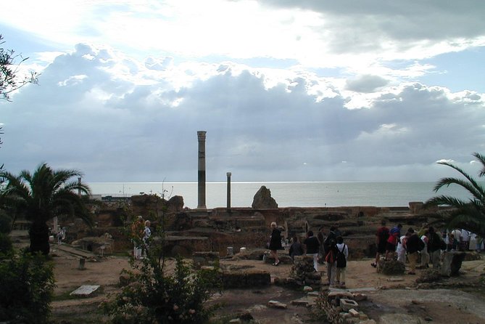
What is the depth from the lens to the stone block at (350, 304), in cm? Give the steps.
Opposite edges: (339, 304), (358, 305)
Real span across the view ≈ 35.4 cm
Span in the image = √((358 − 339)² + (305 − 304)²) = 19 px
Focal length ≈ 500 px
Distance from the camera = focal length × real span / span in the image = 500 × 35.4 / 19 = 931.6 cm
